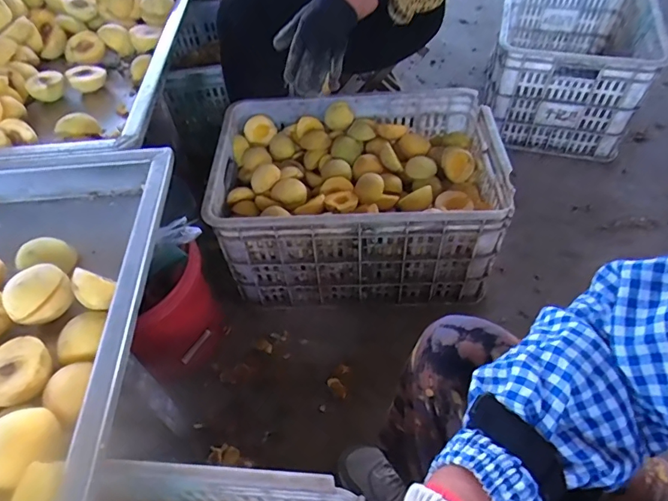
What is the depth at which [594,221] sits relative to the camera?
3.807 feet

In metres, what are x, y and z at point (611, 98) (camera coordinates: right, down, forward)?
(0.735, -0.402, 1.203)

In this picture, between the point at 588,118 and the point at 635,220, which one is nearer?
the point at 635,220

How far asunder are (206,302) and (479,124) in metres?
0.645

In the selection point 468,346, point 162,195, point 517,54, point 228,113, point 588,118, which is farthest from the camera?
point 588,118

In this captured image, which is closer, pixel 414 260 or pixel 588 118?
pixel 414 260

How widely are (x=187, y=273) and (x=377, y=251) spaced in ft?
1.113

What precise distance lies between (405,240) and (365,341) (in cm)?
31.8

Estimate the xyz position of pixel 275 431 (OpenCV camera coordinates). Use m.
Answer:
(-0.116, 0.355, 0.892)

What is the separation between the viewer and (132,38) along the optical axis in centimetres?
79.1

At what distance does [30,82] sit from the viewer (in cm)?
73.1

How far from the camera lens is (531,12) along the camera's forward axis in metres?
1.560

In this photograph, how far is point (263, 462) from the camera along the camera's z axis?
86.9 cm

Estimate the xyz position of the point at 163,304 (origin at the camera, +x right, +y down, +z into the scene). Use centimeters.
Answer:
(-29.7, 9.4, 78.9)

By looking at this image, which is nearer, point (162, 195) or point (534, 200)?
point (162, 195)

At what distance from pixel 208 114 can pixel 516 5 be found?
3.614 feet

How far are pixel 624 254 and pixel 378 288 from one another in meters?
0.614

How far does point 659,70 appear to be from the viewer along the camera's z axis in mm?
1134

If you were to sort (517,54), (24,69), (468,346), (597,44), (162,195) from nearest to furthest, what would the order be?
(468,346)
(162,195)
(24,69)
(517,54)
(597,44)

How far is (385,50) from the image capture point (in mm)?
1162

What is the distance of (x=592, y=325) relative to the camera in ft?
0.978

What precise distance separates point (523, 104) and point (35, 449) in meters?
1.265

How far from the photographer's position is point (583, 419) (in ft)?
0.878
